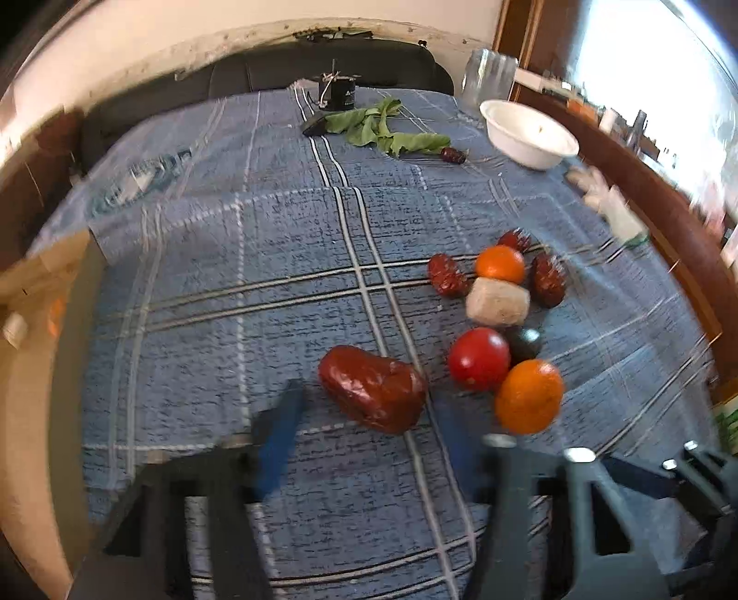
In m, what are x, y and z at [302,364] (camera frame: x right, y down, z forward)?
(-0.032, 0.026, 0.134)

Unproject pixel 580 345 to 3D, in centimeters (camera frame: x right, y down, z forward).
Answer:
(14.5, 2.4, 15.2)

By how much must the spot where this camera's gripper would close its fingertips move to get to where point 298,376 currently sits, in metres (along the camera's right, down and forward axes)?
(-0.033, -0.003, 0.000)

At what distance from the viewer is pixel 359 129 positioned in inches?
11.37

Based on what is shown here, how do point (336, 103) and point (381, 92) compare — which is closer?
point (336, 103)

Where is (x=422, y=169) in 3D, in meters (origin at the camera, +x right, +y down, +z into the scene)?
(0.052, -0.134, 0.242)

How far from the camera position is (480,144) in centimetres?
31.4

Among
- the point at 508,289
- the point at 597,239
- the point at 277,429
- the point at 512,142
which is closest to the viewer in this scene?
the point at 277,429

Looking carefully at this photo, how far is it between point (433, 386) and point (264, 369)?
0.083 m

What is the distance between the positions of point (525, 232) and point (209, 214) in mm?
250

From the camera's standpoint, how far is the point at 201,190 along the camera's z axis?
21.5 centimetres

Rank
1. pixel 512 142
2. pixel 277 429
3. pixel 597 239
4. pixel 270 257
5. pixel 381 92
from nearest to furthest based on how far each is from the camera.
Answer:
pixel 277 429
pixel 270 257
pixel 597 239
pixel 512 142
pixel 381 92

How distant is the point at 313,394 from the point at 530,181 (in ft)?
1.030

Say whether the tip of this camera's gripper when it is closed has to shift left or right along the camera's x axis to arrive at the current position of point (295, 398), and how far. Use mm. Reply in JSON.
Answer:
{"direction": "left", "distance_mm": 28}

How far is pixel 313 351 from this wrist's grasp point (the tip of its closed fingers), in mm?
31

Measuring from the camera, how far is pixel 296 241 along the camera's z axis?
181 mm

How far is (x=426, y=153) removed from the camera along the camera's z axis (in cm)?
27.3

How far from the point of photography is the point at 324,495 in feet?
0.328

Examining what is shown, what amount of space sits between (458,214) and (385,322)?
114 millimetres

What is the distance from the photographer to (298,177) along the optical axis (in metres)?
0.224

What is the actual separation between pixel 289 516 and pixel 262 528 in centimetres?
1.4

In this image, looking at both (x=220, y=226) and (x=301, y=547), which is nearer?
(x=301, y=547)

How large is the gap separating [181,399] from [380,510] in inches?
4.25

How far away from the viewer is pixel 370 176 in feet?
0.736

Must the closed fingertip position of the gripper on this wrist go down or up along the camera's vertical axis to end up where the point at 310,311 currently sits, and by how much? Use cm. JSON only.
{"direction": "up", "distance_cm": 3.4}

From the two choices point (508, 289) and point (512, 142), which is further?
point (512, 142)

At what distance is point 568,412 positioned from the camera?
126 mm
